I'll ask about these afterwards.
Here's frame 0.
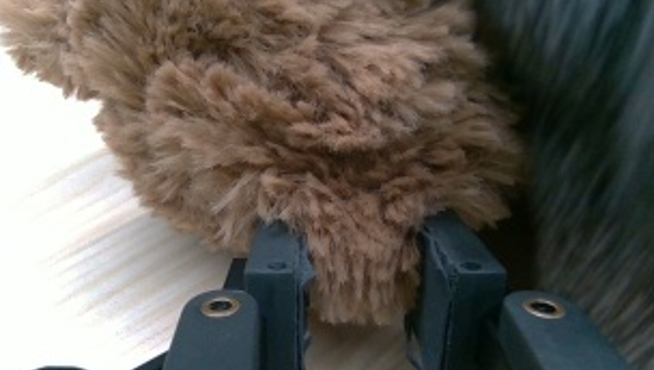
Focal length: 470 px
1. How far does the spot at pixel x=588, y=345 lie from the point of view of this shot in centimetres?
6.1
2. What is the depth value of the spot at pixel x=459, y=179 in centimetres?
9.3
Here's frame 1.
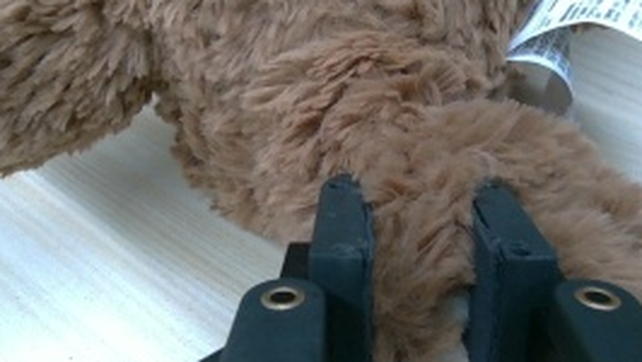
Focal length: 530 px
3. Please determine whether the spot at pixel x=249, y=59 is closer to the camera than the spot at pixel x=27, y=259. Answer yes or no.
yes
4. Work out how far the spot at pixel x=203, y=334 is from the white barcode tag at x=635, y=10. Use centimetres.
17.0
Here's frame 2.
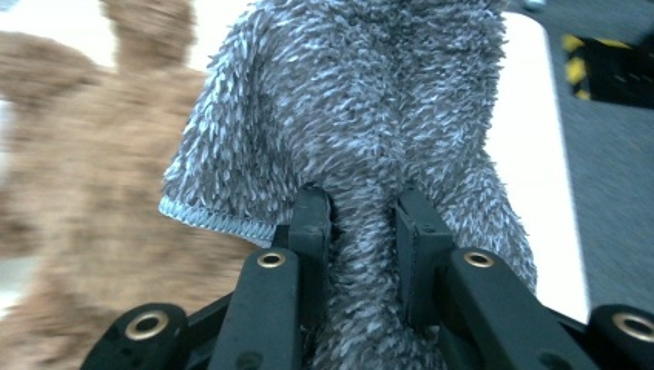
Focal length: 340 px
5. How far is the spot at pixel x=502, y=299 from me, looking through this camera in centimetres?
5.8
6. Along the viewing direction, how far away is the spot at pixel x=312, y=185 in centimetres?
9.2
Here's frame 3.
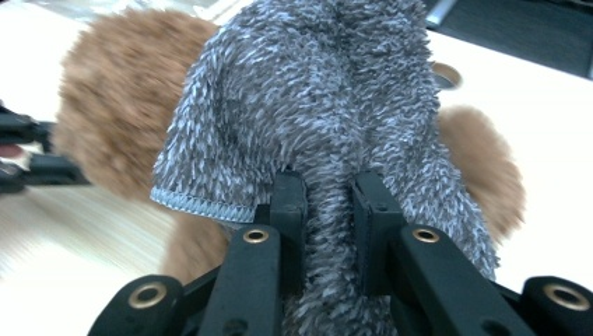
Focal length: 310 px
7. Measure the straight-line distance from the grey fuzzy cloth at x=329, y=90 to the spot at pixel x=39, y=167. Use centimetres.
18.9
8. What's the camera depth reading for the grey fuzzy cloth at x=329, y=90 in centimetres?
9.4
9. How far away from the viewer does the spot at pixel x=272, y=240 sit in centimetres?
6.9
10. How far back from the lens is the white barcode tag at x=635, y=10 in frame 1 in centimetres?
13.7
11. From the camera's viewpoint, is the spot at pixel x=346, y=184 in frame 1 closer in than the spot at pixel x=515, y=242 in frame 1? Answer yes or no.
no
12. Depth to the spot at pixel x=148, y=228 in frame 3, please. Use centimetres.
23.5
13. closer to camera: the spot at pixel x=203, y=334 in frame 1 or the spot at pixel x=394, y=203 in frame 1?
spot at pixel x=394, y=203 in frame 1
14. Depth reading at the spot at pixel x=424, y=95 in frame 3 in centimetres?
11.1
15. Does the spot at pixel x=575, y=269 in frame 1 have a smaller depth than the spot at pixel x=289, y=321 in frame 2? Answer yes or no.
no
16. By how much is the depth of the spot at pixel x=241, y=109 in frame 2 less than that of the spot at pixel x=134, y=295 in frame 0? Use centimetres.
6.1
